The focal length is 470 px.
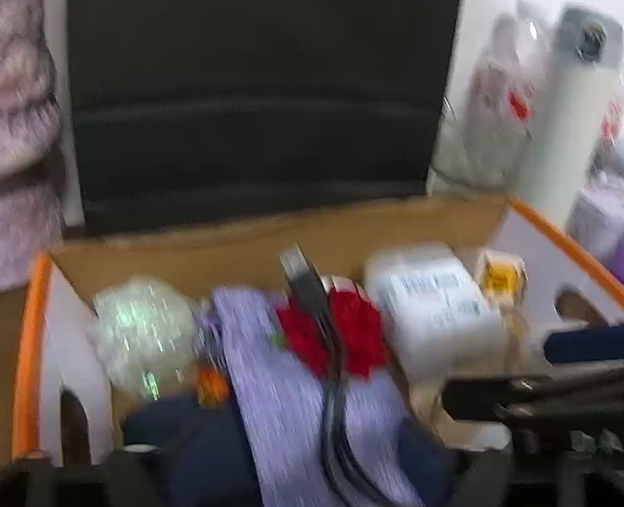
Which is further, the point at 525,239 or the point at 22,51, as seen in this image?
the point at 525,239

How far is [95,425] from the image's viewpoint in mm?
200

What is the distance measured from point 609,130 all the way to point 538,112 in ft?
0.563

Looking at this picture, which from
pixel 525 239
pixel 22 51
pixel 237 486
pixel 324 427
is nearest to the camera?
pixel 237 486

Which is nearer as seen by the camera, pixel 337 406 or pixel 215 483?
pixel 215 483

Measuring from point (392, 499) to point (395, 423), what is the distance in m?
0.041

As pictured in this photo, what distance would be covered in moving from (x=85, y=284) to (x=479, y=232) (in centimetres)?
28.1

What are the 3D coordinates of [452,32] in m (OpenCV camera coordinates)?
(0.097, -0.157, 0.295)

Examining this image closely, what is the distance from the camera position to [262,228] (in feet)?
0.928

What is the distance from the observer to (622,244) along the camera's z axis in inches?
13.37

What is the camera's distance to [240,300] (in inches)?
10.33

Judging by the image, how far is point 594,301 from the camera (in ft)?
0.896

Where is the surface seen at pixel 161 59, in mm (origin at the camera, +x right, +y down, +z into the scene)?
(-92, -123, 267)

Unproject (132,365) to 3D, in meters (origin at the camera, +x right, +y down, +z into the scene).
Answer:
(-0.092, 0.056, 0.224)

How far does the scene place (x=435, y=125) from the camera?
13.15 inches

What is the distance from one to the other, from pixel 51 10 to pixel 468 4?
0.369 m

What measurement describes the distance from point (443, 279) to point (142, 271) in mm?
182

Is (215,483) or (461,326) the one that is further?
(461,326)

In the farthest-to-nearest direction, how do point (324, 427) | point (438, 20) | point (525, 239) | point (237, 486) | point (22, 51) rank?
point (525, 239) > point (438, 20) > point (22, 51) > point (324, 427) > point (237, 486)

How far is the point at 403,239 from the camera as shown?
1.057 feet

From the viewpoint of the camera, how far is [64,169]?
0.343 m

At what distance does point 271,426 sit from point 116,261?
0.134 m

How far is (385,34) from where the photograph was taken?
0.953 ft
